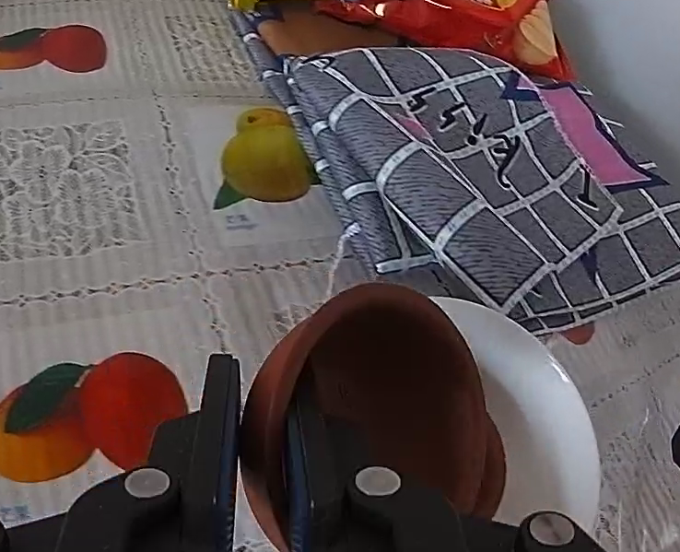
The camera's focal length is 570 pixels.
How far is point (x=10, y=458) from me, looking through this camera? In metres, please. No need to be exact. 0.18
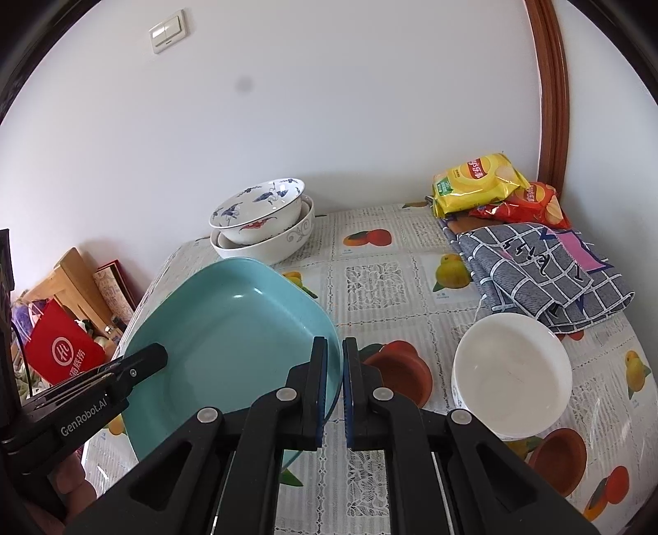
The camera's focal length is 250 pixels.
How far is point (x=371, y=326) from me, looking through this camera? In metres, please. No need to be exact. 0.30
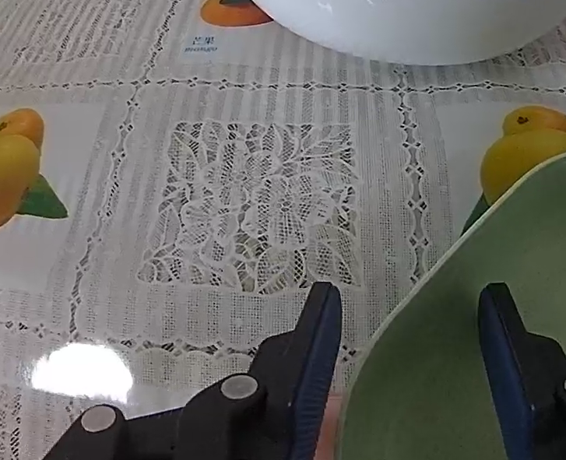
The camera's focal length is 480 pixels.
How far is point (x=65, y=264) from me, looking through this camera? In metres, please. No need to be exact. 0.18
